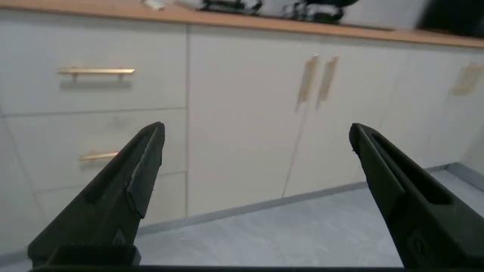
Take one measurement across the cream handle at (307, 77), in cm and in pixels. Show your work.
Actual size ~ 15.6 cm
Edges: (301, 101), (313, 55)
Size in pixels = sqrt((313 - 301)**2 + (101 - 55)**2) = 48 px
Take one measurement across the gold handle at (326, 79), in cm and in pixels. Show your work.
Actual size ~ 17.2 cm
Edges: (319, 105), (334, 56)
Size in pixels = sqrt((334 - 319)**2 + (105 - 56)**2) = 51 px
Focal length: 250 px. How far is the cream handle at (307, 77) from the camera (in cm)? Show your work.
Depth = focal length * actual size / size in pixels = 250 * 15.6 / 48 = 81.2 cm
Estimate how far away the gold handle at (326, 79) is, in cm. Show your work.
Depth = focal length * actual size / size in pixels = 250 * 17.2 / 51 = 84.3 cm
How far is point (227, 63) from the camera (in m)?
0.663
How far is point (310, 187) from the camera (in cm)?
115.9
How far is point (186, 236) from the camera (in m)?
0.955
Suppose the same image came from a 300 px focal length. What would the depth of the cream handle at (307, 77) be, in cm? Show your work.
Depth = focal length * actual size / size in pixels = 300 * 15.6 / 48 = 97.5 cm
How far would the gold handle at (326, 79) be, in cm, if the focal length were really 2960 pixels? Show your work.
Depth = focal length * actual size / size in pixels = 2960 * 17.2 / 51 = 998.3 cm
